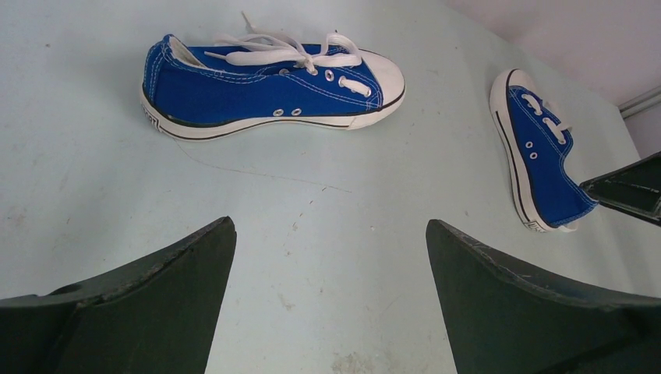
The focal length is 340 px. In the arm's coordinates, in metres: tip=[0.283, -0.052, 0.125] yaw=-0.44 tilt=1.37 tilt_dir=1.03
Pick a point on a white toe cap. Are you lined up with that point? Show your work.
White toe cap: pixel (387, 72)
Spot straight below the gripper: (256, 277)
Offset right in the picture ≈ 0.101 m
Offset up in the picture ≈ 0.206 m
Picture right, in the arm's axes = (cos(yaw), sin(yaw)) = (cos(-0.44), sin(-0.44)) = (0.905, -0.426)
Picture up, in the arm's axes = (-sin(yaw), cos(yaw)) = (0.426, 0.905)
Move = offset right × picture right + offset up × picture up = 0.101 × (0.905, -0.426) + 0.206 × (0.426, 0.905) = (0.179, 0.143) m
New position = tip + move = (0.283, -0.052) + (0.179, 0.143) = (0.462, 0.091) m
Length of the move = √(0.179² + 0.143²) = 0.229 m
Lined up (within 0.02 m)? 0.229 ≥ 0.02, so no
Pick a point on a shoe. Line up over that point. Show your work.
Shoe: pixel (552, 202)
Spot straight below the gripper: (256, 277)
Offset right in the picture ≈ 0.334 m
Offset up in the picture ≈ 0.109 m
Picture right, in the arm's axes = (cos(yaw), sin(yaw)) = (cos(-0.44), sin(-0.44)) = (0.905, -0.426)
Picture up, in the arm's axes = (-sin(yaw), cos(yaw)) = (0.426, 0.905)
Move = offset right × picture right + offset up × picture up = 0.334 × (0.905, -0.426) + 0.109 × (0.426, 0.905) = (0.349, -0.044) m
New position = tip + move = (0.283, -0.052) + (0.349, -0.044) = (0.632, -0.096) m
Length of the move = √(0.349² + (-0.044)²) = 0.352 m
Lined up to begin with (within 0.02 m)? 0.352 ≥ 0.02, so no
